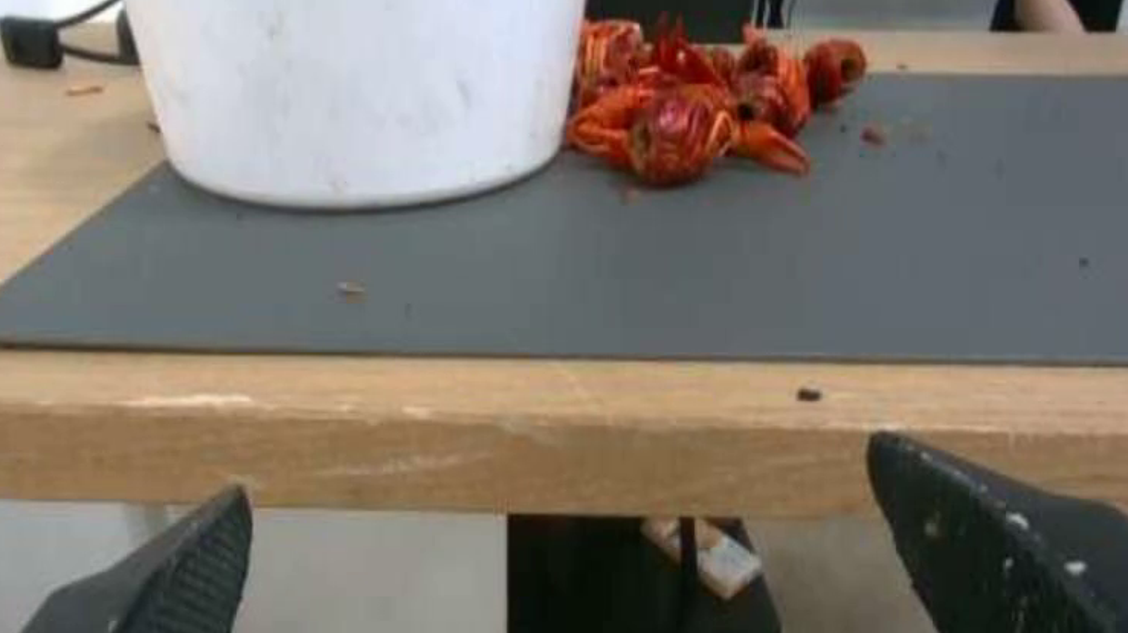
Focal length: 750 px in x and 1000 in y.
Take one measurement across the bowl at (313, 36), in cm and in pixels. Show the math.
Real size ≈ 17.5 cm
Opposite edges: (135, 36), (579, 36)
Size in pixels = 579 - 135 = 444 px
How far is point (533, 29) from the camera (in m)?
0.282
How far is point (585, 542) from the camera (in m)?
1.341
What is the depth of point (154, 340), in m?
0.202
